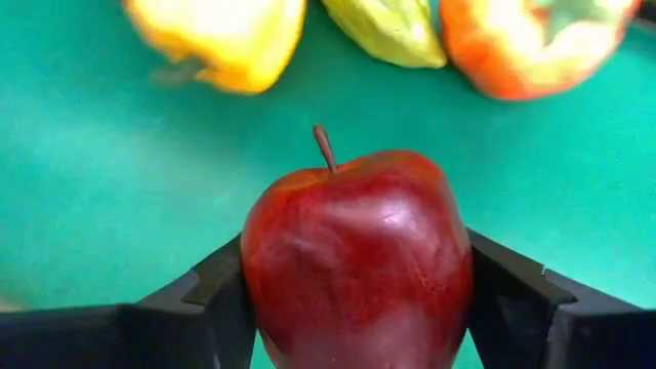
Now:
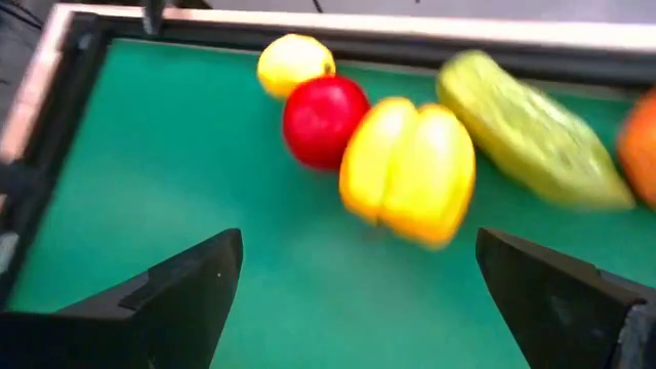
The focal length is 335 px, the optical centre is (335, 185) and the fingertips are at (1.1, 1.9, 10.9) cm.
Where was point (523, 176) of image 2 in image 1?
[347, 21]
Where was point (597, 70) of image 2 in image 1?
out of view
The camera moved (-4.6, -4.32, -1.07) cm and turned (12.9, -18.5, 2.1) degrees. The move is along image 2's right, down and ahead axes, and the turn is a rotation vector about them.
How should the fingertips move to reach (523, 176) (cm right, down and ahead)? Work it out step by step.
Same point in image 1: (347, 21)
Lens distortion: small
Without the rotation = (347, 21) rotated by (-12.9, 18.5, -2.1) degrees = (451, 98)
Disparity in y = 98 - 176 = -78 px
Pixels from centre = 98 - 185 = -87 px
Depth = (focal length * move down - pixels from centre * move ahead) / disparity = (335 * (-4.32) - (-87) * (-1.07)) / (-78) = (-1447.2 - 93.09) / (-78) = -1540.29 / (-78) = 19.7 cm
Right of the camera = (x - centre x) * depth / focal length = (523 - 335) * 19.7 / 335 = 11.1 cm
Down from the camera = (y - centre y) * depth / focal length = (176 - 185) * 19.7 / 335 = -0.5 cm
From the fingertips = (right, down, depth) - fingertips = (11.1, -0.5, 19.7) - (1.1, 1.9, 10.9) = (10.0, -2.4, 8.8) cm
Between the fingers? no
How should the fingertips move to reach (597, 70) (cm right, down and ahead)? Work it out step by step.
Same point in image 1: out of view, so can't triangulate
Depth by eye: about 20.3 cm
Right of the camera: about 16.1 cm
Down from the camera: about -7.1 cm
From the fingertips = (right, down, depth) - fingertips = (16.1, -7.1, 20.3) - (1.1, 1.9, 10.9) = (15.0, -9.0, 9.4) cm
Between the fingers? no
